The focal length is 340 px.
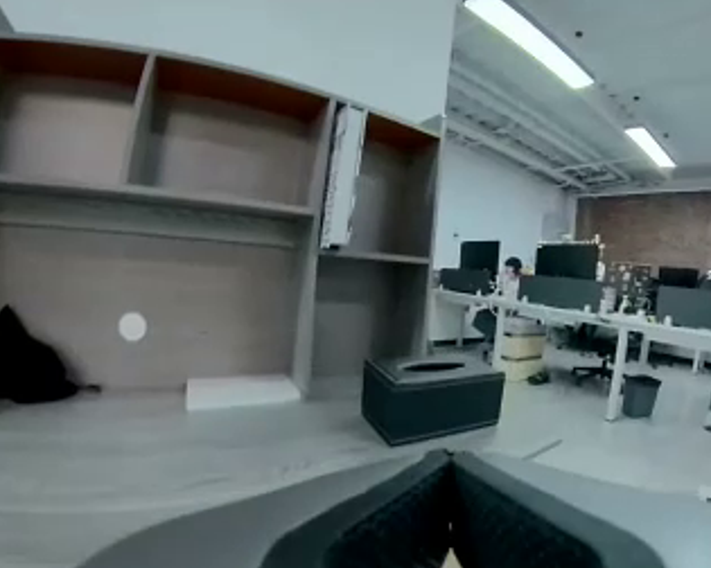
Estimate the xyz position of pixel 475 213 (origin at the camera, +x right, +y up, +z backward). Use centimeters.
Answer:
(164.5, 101.0, -448.4)

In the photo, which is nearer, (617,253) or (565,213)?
(617,253)

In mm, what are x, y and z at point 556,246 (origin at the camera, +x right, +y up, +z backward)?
(1733, 329, -2603)

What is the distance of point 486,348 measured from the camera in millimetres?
4301

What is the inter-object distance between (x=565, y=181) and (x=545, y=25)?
11.035 ft

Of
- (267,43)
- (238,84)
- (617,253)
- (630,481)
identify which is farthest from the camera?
(617,253)

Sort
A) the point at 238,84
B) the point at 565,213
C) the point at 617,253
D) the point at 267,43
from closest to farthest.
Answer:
1. the point at 238,84
2. the point at 267,43
3. the point at 617,253
4. the point at 565,213

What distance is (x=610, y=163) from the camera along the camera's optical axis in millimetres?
3675

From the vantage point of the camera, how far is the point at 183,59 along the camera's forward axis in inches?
18.94

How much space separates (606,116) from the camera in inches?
101.67

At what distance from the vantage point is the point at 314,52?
676 mm

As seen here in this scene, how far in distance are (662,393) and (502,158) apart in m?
3.842

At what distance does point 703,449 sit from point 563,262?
1.833 metres

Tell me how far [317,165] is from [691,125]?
175.48 inches

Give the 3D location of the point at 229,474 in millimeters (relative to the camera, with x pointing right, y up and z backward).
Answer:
(-159, -226, -386)

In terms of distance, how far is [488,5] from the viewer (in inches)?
57.00

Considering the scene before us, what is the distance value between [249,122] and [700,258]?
5613 mm

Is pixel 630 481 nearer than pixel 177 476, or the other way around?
pixel 177 476

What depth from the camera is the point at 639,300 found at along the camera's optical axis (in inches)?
80.36

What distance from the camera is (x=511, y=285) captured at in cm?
312.9

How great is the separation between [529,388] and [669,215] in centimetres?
360.7

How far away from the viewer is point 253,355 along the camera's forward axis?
0.704 metres

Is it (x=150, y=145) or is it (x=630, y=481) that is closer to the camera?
(x=150, y=145)
